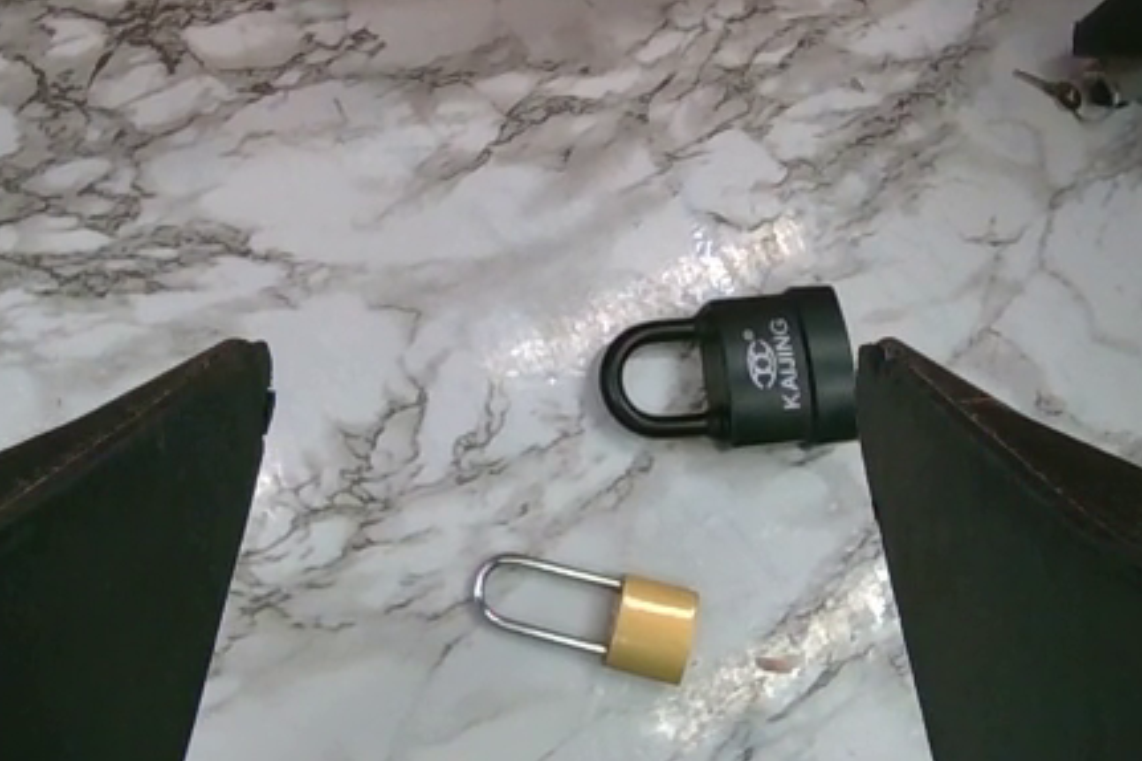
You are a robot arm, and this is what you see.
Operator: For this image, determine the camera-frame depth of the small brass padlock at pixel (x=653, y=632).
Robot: 33.3 centimetres
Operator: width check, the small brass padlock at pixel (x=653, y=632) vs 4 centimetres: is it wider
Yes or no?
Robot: No
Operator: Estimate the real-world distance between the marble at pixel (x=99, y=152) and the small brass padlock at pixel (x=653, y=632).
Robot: 24.3 centimetres
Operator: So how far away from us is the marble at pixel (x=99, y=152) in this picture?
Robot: 34.8 centimetres
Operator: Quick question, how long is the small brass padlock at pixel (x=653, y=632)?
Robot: 7.2 centimetres
